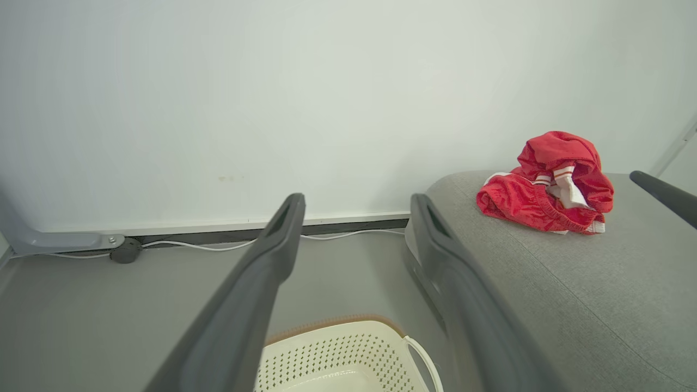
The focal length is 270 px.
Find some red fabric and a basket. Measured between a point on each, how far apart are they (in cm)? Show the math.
Red fabric: pixel (514, 200), depth ≈ 44.8 cm
Basket: pixel (349, 355), depth ≈ 47.8 cm
Difference in the image plane ≈ 39.9 cm
Depth difference = 47.8 - 44.8 = 3.0 cm
Total distance = √(difference in the image plane² + depth difference²) = √(39.9² + 3.0²) = 40.0 cm
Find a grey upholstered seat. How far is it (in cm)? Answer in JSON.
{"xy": [599, 290], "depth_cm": 35.4}
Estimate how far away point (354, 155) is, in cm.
65.7
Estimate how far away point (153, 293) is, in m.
0.515
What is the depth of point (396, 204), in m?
0.813
